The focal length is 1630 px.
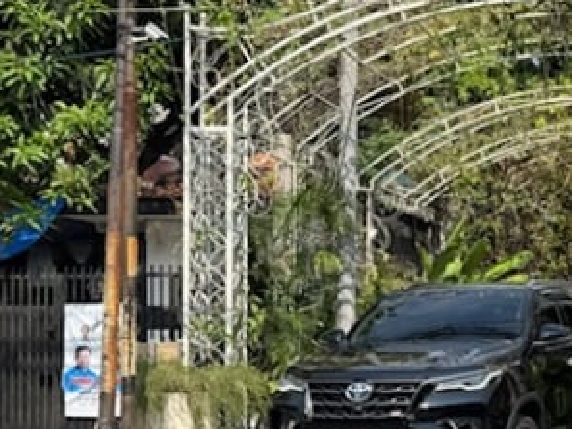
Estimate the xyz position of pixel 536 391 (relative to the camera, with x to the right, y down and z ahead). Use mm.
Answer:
(2041, 1445, 13182)

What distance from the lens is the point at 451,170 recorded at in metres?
25.1

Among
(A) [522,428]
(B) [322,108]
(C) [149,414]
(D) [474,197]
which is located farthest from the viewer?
(D) [474,197]

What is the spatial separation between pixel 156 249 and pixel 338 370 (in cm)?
1172

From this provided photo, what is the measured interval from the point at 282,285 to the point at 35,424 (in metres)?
3.12

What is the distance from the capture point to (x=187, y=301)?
17406 mm

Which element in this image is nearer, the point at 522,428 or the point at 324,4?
the point at 522,428

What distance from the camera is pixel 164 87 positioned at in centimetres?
1949

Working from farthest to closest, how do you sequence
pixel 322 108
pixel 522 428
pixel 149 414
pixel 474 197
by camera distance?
pixel 474 197, pixel 322 108, pixel 149 414, pixel 522 428

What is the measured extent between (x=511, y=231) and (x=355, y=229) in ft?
45.3

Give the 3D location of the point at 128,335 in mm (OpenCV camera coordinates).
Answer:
(-1567, 1207, 16282)

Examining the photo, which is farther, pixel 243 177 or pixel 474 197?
pixel 474 197

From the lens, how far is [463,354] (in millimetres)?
12844

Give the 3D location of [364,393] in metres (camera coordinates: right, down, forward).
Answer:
(0.61, 1.38, 12.50)

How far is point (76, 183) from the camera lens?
725 inches

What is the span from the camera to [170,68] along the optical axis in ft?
63.1

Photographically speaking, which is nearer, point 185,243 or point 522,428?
point 522,428

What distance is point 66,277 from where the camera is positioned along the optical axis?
17.8 m

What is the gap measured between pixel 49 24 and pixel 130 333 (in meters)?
4.02

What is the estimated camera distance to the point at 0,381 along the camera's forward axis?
59.3 ft

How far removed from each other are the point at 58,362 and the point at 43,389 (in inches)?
13.9

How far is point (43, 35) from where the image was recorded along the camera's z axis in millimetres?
18322

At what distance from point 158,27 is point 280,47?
247 centimetres
